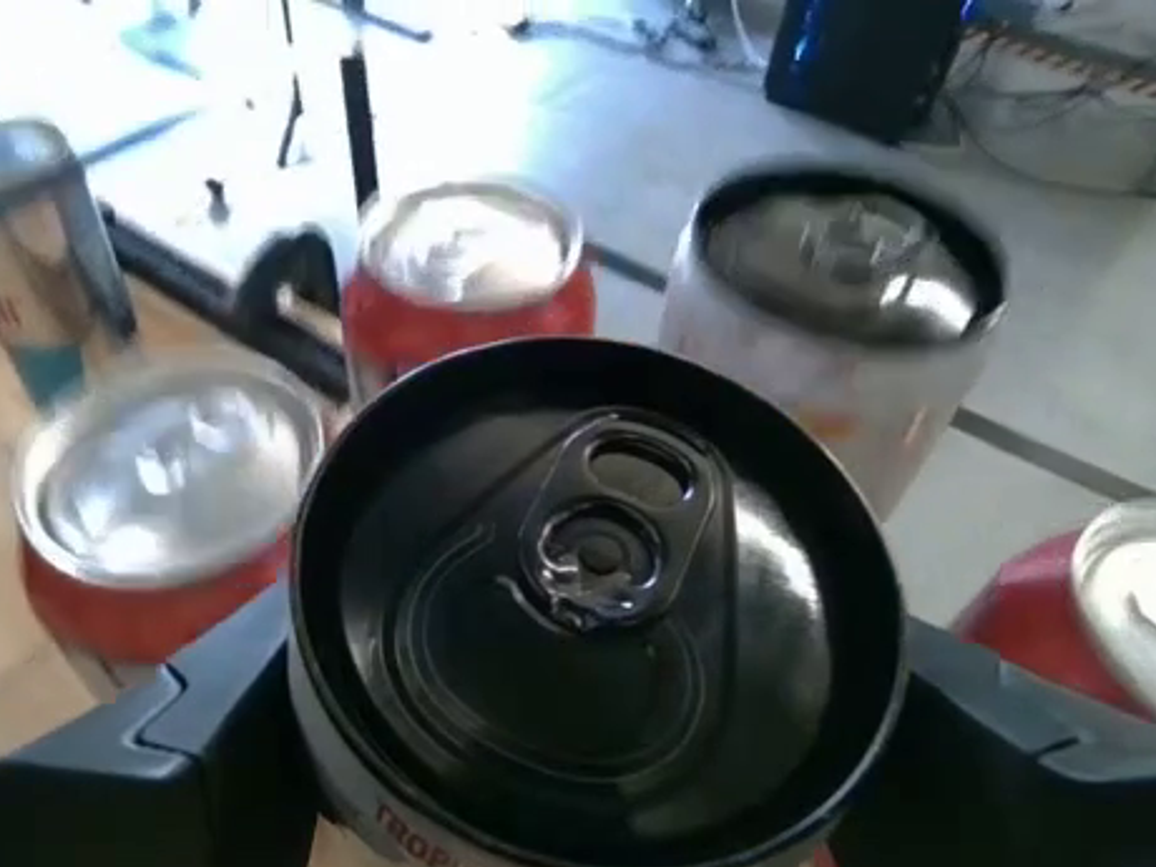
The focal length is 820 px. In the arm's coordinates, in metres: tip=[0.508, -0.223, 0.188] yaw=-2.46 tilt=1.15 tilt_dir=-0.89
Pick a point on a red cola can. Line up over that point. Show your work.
Red cola can: pixel (162, 473)
Where the gripper would land: (569, 593)
Error right in the picture ~ -0.070 m
Error up in the picture ~ 0.036 m
Picture right, in the arm's axes = (cos(yaw), sin(yaw)) = (cos(-2.46), sin(-2.46)) = (-0.777, -0.630)
Picture up, in the arm's axes = (-sin(yaw), cos(yaw)) = (0.630, -0.777)
Move = error right * picture right + error up * picture up = -0.070 * (-0.777, -0.630) + 0.036 * (0.630, -0.777) = (0.077, 0.016) m
Target = tip + move = (0.508, -0.223) + (0.077, 0.016) = (0.585, -0.207) m
Length of the move = sqrt(0.077**2 + 0.016**2) = 0.079 m
Already lined up (within 0.02 m)? 0.079 >= 0.02, so no
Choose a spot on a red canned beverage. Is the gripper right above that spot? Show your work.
Red canned beverage: pixel (468, 277)
Where the gripper would land: (569, 593)
Error right in the picture ~ -0.017 m
Error up in the picture ~ 0.097 m
Picture right, in the arm's axes = (cos(yaw), sin(yaw)) = (cos(-2.46), sin(-2.46)) = (-0.777, -0.630)
Picture up, in the arm's axes = (-sin(yaw), cos(yaw)) = (0.630, -0.777)
Move = error right * picture right + error up * picture up = -0.017 * (-0.777, -0.630) + 0.097 * (0.630, -0.777) = (0.074, -0.065) m
Target = tip + move = (0.508, -0.223) + (0.074, -0.065) = (0.582, -0.288) m
Length of the move = sqrt(0.074**2 + (-0.065)**2) = 0.098 m
Lined up (within 0.02 m)? 0.098 >= 0.02, so no
